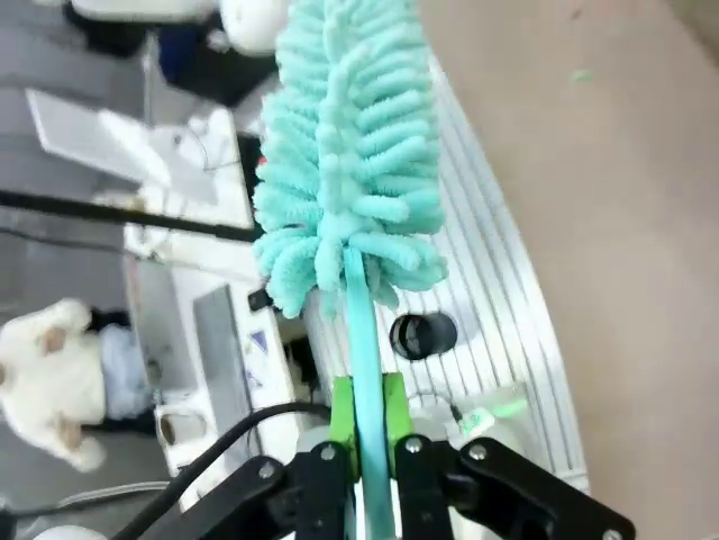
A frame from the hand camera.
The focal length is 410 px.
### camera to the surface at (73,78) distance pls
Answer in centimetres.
About 248.6cm.

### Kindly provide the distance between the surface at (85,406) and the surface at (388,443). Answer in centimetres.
About 147.2cm.

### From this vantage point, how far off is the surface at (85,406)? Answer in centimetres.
About 115.4cm.

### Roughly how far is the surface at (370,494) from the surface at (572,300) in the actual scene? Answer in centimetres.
About 42.8cm.

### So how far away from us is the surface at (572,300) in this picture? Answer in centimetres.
About 46.0cm.

